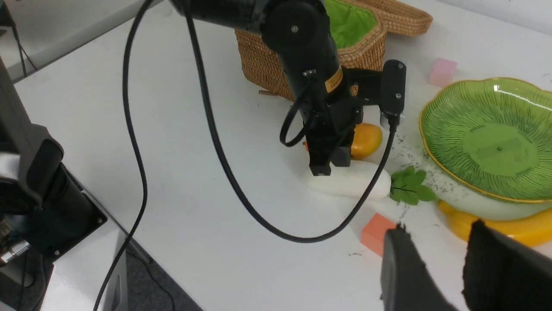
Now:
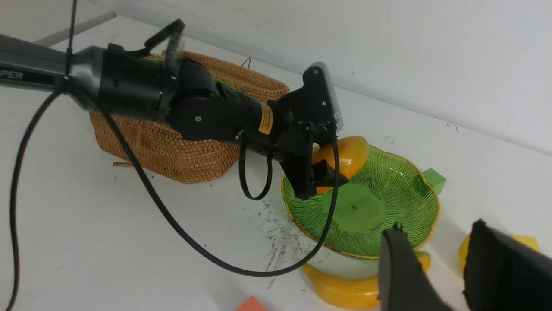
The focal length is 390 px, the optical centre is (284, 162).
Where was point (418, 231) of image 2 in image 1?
out of view
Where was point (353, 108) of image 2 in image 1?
[506, 41]
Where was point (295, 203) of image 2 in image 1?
[433, 140]
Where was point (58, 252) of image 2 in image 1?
[214, 165]
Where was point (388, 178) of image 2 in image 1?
[544, 120]
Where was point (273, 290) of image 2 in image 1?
[405, 220]
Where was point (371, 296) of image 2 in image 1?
[512, 238]
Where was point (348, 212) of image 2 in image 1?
[491, 154]
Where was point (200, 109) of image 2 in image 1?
moved
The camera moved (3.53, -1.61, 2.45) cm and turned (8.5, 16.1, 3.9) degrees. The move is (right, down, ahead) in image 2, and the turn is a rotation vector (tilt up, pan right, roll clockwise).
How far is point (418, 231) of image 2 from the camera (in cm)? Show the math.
Same point in image 1: out of view, so can't triangulate
Estimated depth ~ 59.5 cm
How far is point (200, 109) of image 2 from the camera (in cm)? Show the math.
Same point in image 1: it moved, so can't triangulate
Estimated depth ~ 36.7 cm
